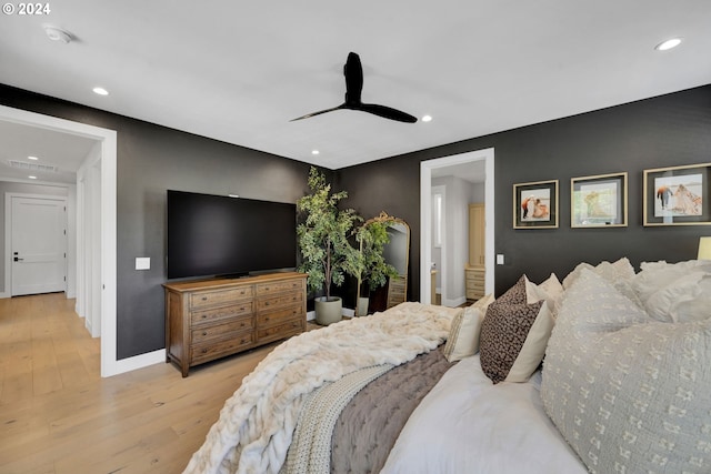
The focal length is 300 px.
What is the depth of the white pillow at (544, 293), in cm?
160.7
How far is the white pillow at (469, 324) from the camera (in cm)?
161.8
